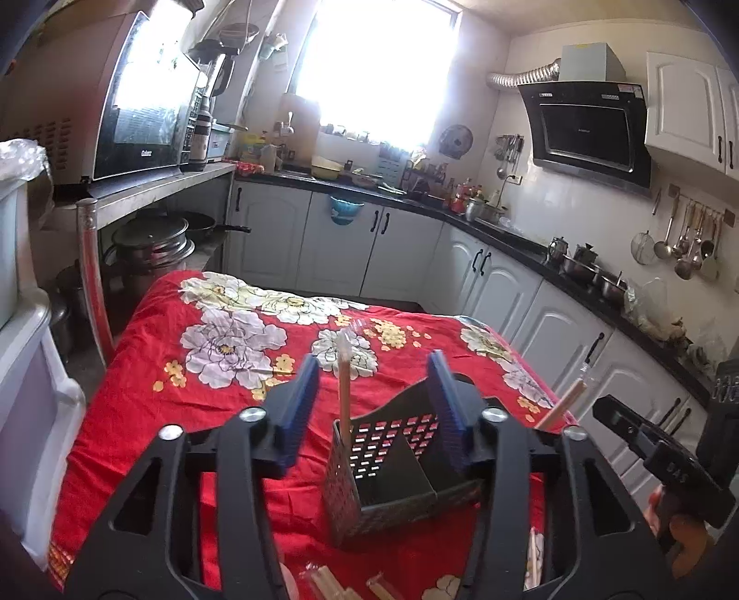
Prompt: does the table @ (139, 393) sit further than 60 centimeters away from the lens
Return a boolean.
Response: false

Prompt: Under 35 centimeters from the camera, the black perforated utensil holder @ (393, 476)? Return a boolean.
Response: true

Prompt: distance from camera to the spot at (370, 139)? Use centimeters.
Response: 186.2 centimeters

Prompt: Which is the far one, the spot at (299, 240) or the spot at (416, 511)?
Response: the spot at (299, 240)

